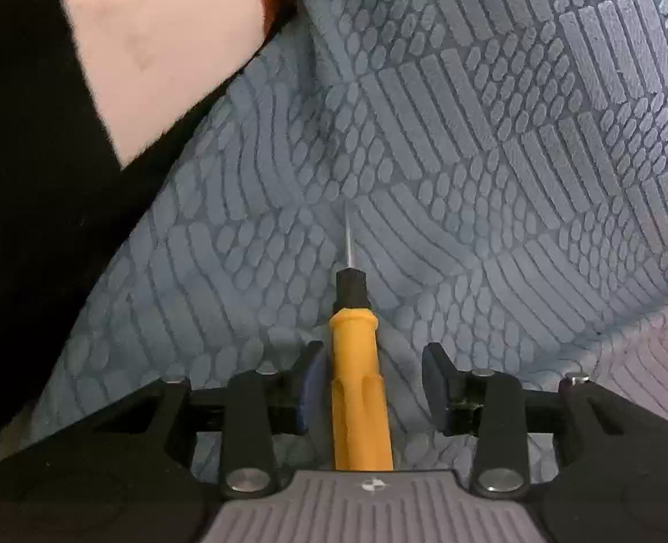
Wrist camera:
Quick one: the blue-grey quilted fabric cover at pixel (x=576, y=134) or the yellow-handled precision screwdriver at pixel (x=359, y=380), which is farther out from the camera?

The blue-grey quilted fabric cover is further away.

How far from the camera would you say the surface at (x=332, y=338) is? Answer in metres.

I'd estimate 0.155 metres.

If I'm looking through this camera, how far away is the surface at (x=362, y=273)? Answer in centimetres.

It's roughly 17.6 centimetres from the lens.

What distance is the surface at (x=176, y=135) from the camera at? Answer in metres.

It's roughly 0.195 metres from the lens.

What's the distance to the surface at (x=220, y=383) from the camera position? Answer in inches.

Roughly 6.0 inches from the viewpoint.

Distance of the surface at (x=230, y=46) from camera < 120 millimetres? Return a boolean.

false

